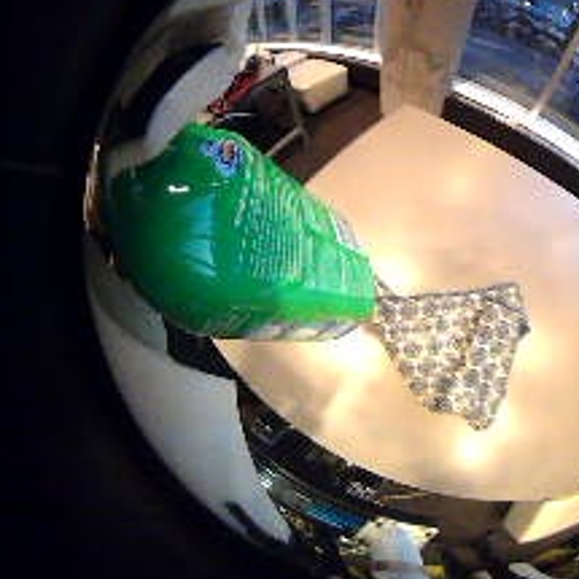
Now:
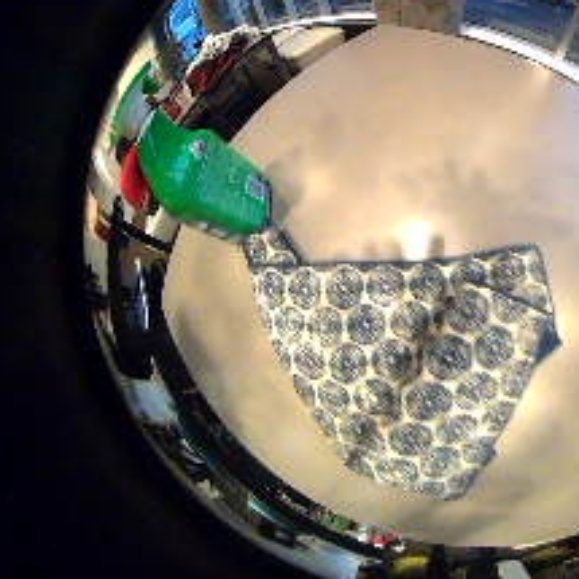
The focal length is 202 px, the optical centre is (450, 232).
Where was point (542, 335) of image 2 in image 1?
[521, 324]
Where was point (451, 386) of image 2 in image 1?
[486, 347]
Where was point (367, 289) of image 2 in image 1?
[440, 307]
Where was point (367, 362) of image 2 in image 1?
[443, 343]
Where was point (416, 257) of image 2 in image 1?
[460, 290]
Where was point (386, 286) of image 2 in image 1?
[449, 306]
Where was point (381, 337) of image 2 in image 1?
[448, 331]
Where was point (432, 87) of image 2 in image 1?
[456, 183]
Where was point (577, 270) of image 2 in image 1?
[536, 295]
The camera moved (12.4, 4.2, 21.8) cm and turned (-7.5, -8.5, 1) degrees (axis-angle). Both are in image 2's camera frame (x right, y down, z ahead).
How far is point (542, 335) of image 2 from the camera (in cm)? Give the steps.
Match in image 1: (521, 324)
Lens distortion: too large to triangulate
Estimated depth ~ 17.2 cm
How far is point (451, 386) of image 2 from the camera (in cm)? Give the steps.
Match in image 1: (486, 347)
Lens distortion: too large to triangulate
Estimated depth ~ 14.1 cm
